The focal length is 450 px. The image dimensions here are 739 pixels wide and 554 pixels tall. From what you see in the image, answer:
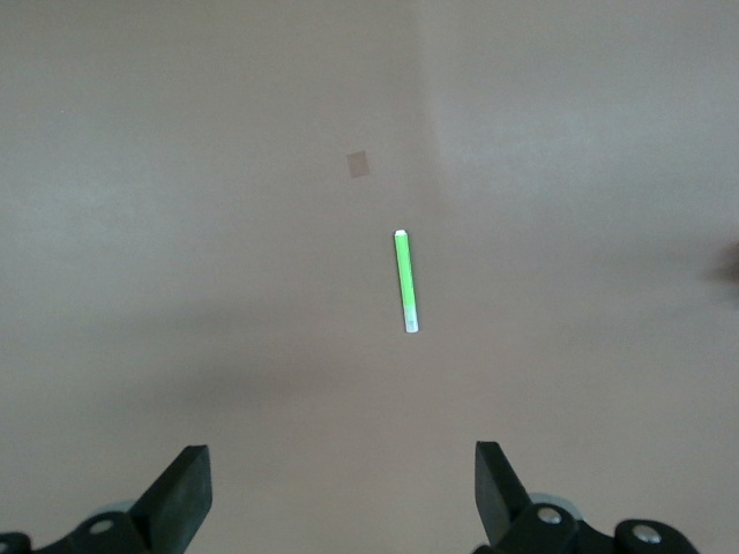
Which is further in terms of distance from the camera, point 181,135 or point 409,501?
point 409,501

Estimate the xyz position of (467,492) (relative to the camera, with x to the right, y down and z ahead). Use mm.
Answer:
(131, 294, 622)

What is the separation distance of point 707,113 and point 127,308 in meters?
0.78

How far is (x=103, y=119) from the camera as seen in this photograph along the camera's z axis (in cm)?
55.1

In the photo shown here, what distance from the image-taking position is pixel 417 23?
54.0 cm

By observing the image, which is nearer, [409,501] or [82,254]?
[82,254]

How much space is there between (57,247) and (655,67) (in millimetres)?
789

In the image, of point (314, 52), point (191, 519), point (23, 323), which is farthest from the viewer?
point (23, 323)

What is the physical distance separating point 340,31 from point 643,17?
371mm

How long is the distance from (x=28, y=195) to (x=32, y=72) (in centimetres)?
15.0

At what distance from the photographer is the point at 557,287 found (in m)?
0.58

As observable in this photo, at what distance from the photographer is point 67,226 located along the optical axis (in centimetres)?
56.9

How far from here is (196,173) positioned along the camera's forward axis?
561mm

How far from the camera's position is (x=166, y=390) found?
0.60m

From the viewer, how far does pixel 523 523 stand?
0.10 metres

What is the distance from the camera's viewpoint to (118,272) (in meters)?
0.58

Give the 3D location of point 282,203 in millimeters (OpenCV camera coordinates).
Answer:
(-115, -99, 567)

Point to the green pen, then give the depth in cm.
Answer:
(404,281), 57.7 cm
